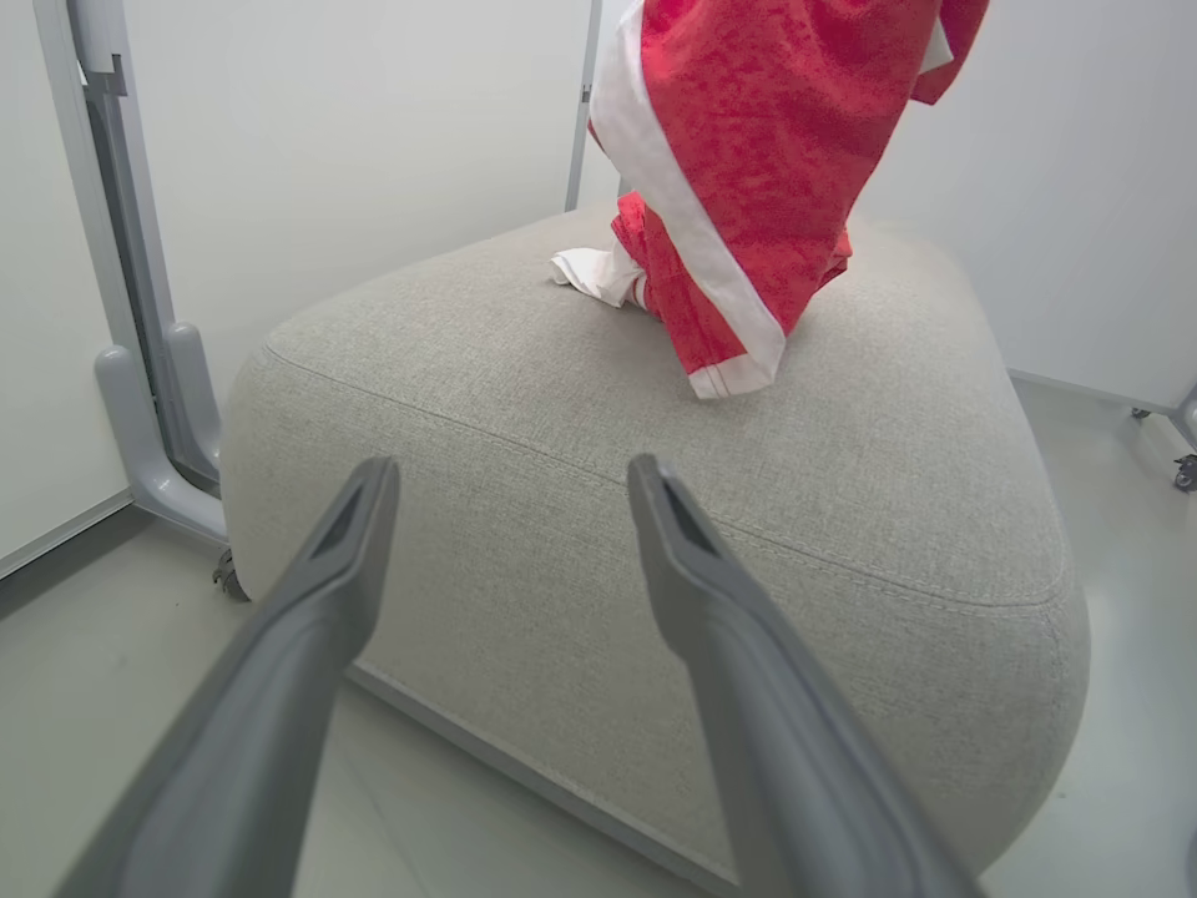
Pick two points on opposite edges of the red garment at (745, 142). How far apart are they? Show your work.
Physical size ≈ 13.1 cm
Edge pixels: (603, 61), (852, 203)
Size in pixels = √((852 − 603)² + (203 − 61)²) = 287 px
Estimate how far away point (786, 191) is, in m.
0.271
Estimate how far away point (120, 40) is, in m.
0.525
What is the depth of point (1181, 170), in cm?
100.8
